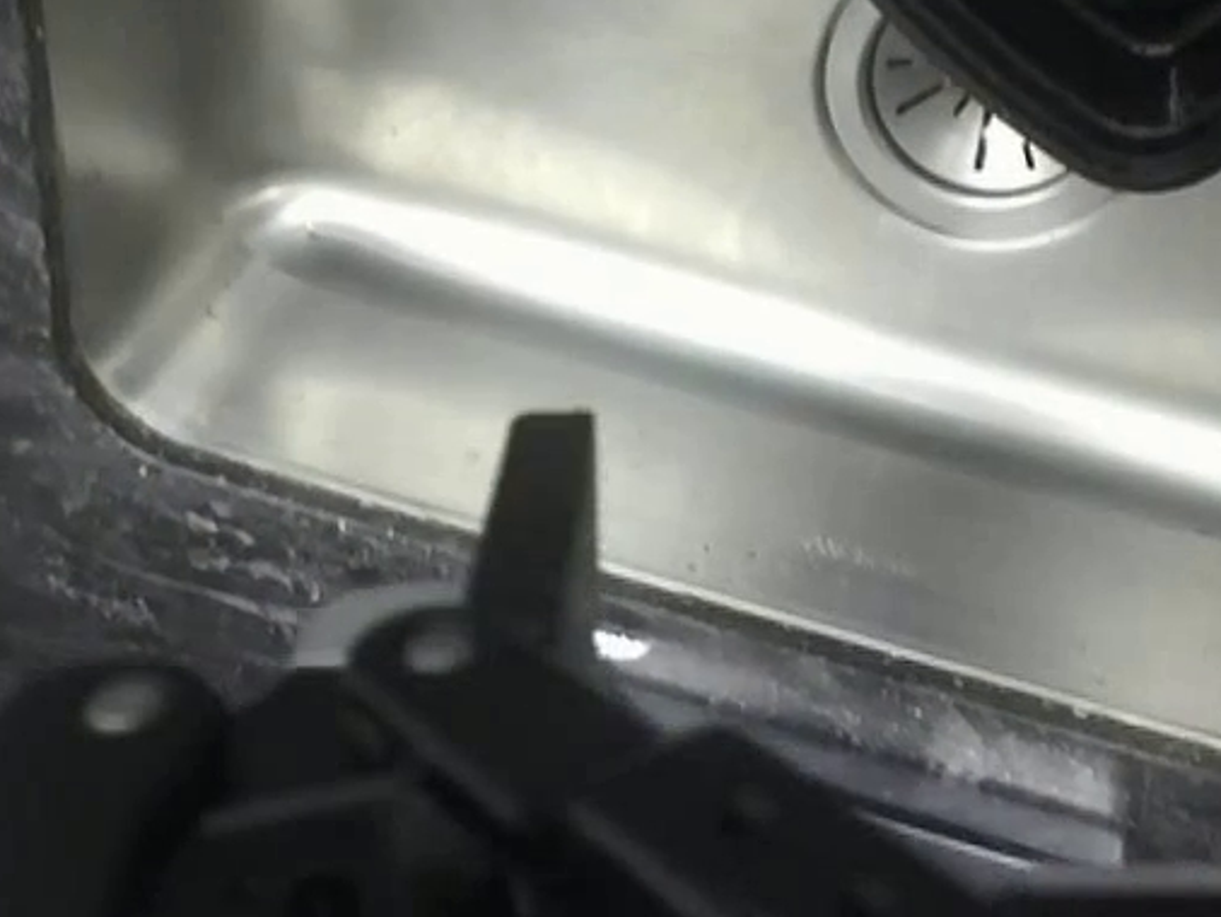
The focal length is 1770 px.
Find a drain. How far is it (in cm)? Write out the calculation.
Position in the image: (937, 155)
Edges: (823, 59), (1044, 235)
Apparent size = √((1044 - 823)² + (235 - 59)²) = 283 px
True size ≈ 10.0 cm
Distance from the camera = focal length · true size / apparent size = 1770 · 10.0 / 283 = 62.5 cm
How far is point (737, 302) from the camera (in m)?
0.667
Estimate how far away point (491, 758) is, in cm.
10.4
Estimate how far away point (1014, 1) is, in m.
0.559
